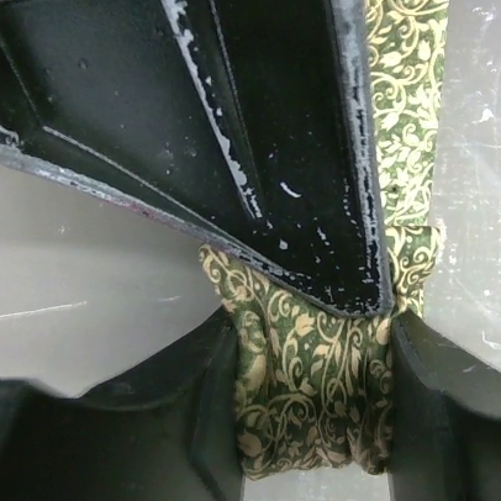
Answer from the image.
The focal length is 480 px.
How far is the fabric seen at <314, 379> from where the fingertips are?
About 3.7 cm
